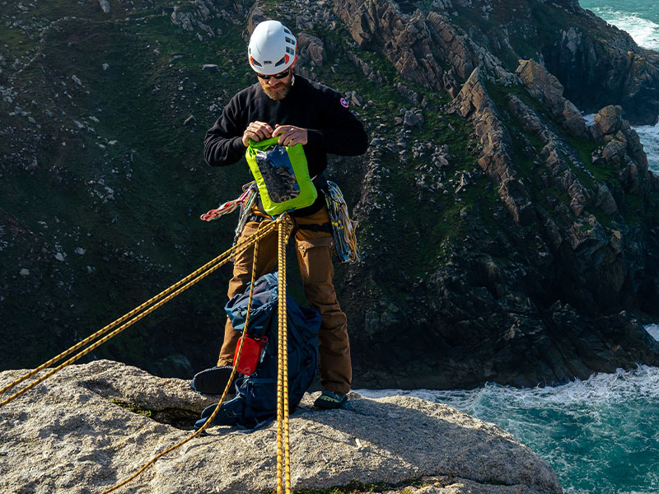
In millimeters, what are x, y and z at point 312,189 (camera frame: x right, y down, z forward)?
(-177, -597, 6588)

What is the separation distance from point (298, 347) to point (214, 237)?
2031 centimetres

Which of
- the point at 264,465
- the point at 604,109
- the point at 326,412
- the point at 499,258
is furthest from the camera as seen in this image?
the point at 604,109

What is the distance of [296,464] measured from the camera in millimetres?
5509

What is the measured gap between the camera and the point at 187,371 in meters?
22.8

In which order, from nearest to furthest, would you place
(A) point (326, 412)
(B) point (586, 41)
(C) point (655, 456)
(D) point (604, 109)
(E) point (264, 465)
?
(E) point (264, 465) → (A) point (326, 412) → (C) point (655, 456) → (D) point (604, 109) → (B) point (586, 41)

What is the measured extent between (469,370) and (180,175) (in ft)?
48.1

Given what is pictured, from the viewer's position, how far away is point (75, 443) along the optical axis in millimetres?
5806

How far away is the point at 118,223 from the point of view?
24251mm

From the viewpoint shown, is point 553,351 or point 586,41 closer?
point 553,351

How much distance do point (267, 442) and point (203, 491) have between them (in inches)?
29.9

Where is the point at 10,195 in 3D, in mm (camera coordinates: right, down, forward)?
(-11797, -1903, 22986)

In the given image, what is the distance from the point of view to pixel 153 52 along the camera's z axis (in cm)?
3153

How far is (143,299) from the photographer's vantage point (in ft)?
75.2

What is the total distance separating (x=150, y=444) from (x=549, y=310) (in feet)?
77.6

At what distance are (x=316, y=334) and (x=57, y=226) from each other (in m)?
19.2

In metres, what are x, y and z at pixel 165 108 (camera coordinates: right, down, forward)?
(-7.67, -6.51, 29.43)

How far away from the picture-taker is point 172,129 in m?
28.8

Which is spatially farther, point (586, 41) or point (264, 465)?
point (586, 41)

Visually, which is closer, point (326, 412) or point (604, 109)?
point (326, 412)

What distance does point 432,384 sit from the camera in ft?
82.4

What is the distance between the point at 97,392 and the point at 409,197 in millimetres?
22221

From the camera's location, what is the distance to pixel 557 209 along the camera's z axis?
2803cm
